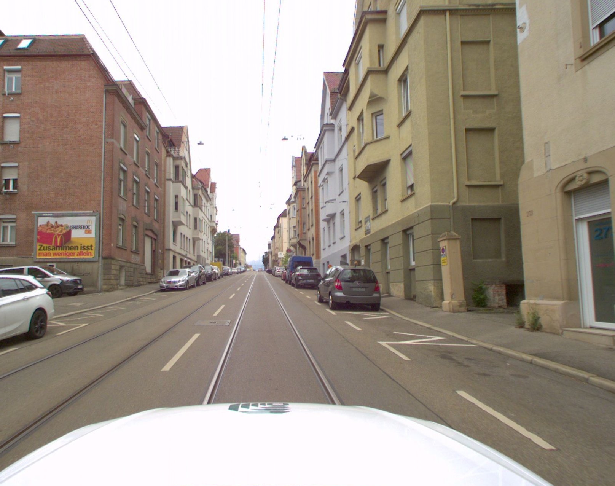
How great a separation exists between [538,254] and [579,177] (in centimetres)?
173

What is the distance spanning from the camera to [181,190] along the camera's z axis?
37.5m

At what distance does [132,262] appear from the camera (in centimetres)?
2416

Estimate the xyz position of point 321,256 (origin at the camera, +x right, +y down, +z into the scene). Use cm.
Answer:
(106, 136, 3608)

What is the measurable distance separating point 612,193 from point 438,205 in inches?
259

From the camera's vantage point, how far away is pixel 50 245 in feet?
66.4

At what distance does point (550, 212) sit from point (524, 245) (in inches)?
38.6

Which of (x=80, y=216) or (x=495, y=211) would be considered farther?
(x=80, y=216)

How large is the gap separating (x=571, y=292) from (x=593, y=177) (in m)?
2.20

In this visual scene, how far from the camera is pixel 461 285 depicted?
41.0 ft

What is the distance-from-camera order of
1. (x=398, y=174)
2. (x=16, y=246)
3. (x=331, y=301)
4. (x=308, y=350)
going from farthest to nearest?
(x=16, y=246), (x=398, y=174), (x=331, y=301), (x=308, y=350)

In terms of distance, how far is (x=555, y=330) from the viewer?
8233mm

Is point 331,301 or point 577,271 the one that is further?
point 331,301

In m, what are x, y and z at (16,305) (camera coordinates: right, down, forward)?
(-5.90, 1.23, 6.62)

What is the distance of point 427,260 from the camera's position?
1388 cm

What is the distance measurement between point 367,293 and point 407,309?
1425 mm

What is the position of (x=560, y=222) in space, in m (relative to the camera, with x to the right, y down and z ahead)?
(4.99, -0.38, 8.35)

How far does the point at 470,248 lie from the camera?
45.0ft

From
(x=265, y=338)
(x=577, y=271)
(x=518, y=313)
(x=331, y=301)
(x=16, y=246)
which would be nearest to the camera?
(x=265, y=338)

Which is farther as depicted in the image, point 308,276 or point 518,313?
point 308,276

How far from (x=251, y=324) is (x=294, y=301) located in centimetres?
633

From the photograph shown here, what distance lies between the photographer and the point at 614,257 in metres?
7.11

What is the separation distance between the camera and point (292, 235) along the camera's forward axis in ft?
193
